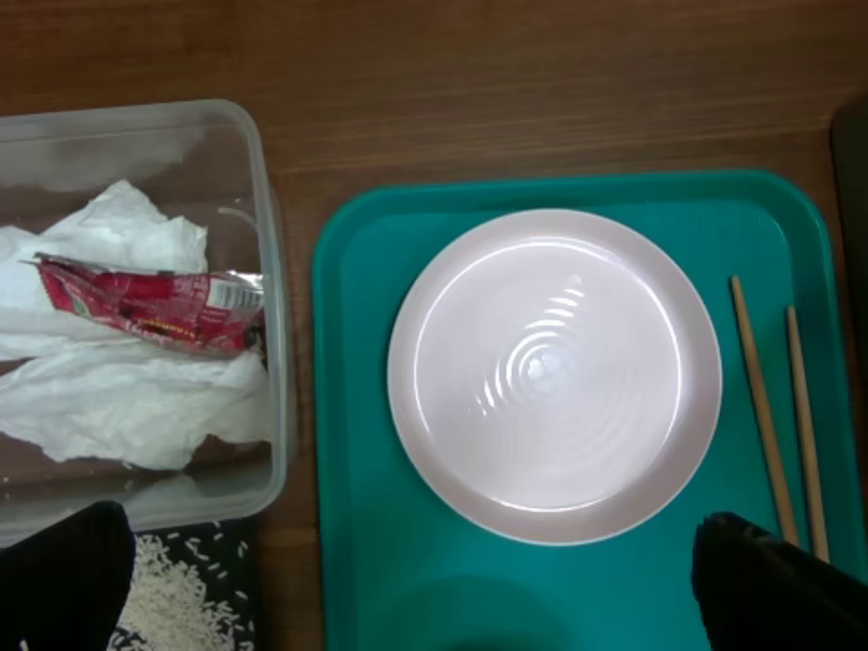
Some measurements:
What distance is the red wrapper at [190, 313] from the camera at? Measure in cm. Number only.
31.9
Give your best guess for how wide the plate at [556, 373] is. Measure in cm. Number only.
19.3
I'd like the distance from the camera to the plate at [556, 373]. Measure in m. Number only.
0.347
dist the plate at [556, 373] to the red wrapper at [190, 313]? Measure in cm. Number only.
21.0
